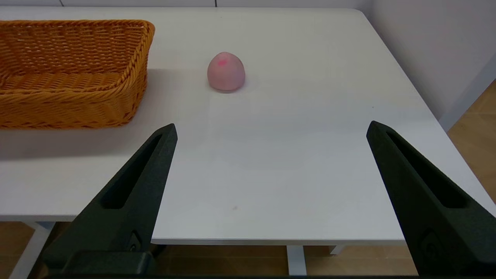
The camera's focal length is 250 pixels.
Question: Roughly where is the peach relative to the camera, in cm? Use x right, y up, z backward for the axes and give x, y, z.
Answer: (-3.4, 10.3, -38.3)

